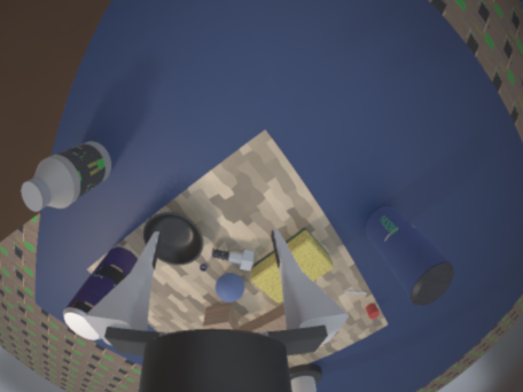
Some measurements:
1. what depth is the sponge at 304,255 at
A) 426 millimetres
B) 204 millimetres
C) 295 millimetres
C
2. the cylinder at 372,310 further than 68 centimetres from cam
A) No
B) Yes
A
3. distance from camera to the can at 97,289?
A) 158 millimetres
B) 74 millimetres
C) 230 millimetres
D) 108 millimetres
C
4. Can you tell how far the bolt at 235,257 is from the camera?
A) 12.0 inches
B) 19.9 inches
A
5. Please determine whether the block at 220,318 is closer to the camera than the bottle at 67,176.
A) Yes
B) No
B
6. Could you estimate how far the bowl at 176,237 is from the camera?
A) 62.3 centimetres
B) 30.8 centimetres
B
